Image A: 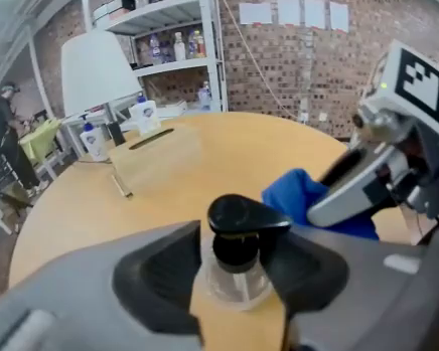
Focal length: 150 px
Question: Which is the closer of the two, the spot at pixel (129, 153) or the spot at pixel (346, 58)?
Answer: The spot at pixel (129, 153)

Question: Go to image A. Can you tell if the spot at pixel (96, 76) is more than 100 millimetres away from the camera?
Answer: Yep

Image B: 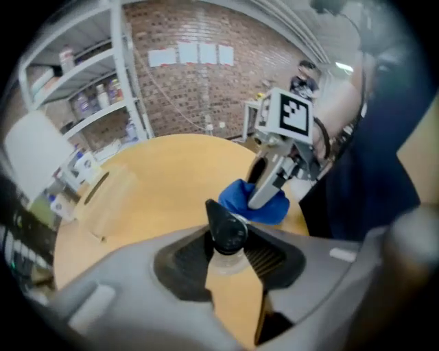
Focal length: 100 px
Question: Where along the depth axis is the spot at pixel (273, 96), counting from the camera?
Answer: Roughly 109 millimetres

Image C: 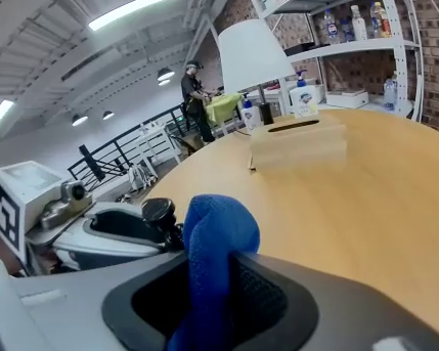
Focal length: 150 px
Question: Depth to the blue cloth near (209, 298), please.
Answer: Roughly 79 millimetres

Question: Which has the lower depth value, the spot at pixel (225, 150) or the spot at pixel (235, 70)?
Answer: The spot at pixel (235, 70)

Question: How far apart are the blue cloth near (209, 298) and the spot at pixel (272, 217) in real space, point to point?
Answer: Roughly 214 millimetres

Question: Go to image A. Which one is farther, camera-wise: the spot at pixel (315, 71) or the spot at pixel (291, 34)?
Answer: The spot at pixel (315, 71)

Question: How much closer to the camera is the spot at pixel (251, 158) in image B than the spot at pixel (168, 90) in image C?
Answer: 3895 millimetres

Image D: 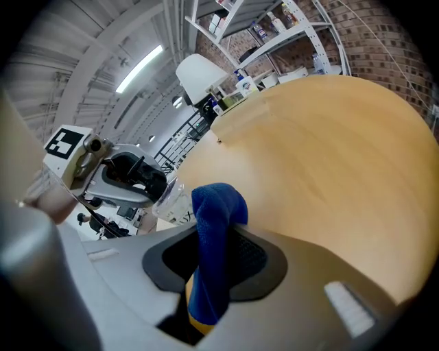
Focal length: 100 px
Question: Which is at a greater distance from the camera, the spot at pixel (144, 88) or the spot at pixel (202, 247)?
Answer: The spot at pixel (144, 88)

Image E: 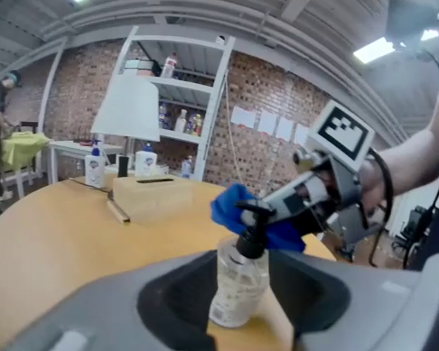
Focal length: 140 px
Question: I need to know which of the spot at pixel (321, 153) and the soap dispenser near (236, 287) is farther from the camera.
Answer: The spot at pixel (321, 153)

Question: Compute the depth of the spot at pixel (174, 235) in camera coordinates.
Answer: Roughly 303 millimetres

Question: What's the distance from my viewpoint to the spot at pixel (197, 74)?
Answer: Roughly 1500 millimetres

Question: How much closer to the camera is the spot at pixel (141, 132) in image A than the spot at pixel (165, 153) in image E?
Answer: 1164 millimetres

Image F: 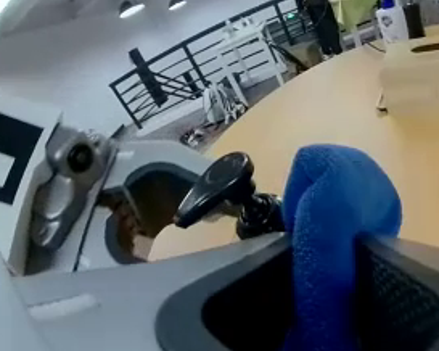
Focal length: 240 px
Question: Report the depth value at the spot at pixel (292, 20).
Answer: Roughly 2825 millimetres

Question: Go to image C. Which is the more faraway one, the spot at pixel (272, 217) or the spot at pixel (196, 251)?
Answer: The spot at pixel (272, 217)

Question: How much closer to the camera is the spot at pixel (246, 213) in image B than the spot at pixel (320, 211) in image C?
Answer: 63 millimetres

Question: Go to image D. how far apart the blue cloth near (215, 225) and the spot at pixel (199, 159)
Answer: Roughly 434 millimetres

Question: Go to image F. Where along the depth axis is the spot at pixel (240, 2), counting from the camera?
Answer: Roughly 3995 millimetres

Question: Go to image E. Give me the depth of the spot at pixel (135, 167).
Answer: Roughly 544 millimetres

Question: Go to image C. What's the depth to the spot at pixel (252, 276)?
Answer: Roughly 72 millimetres

